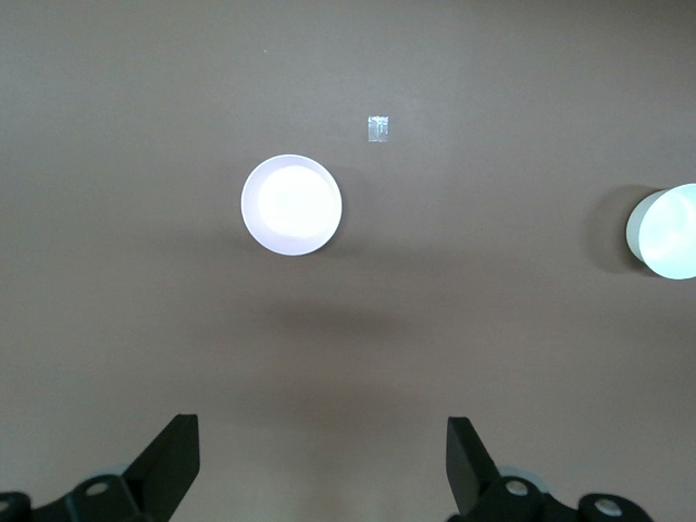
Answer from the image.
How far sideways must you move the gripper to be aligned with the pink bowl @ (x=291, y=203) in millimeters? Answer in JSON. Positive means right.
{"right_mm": -66}

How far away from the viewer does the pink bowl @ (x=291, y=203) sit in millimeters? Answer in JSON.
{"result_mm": 534}

